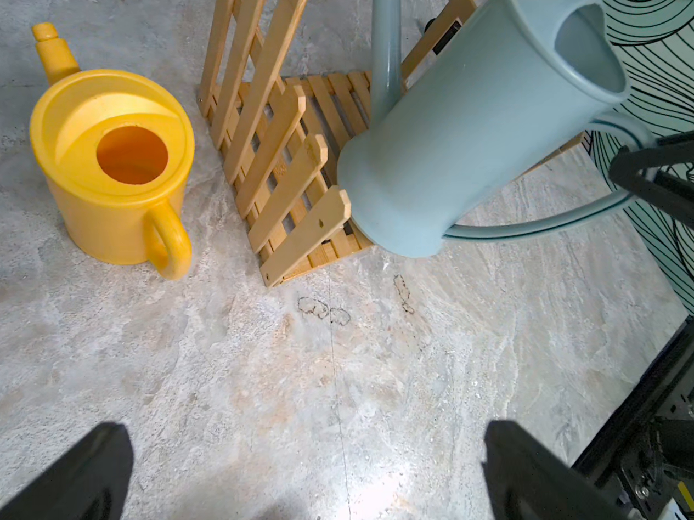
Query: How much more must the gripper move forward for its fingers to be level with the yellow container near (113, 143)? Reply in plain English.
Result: About 179 mm.
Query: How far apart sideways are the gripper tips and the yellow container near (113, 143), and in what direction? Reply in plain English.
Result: Roughly 127 mm left for the yellow container near (113, 143).
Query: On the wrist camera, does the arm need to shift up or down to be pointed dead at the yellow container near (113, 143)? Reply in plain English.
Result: Nudge it up.
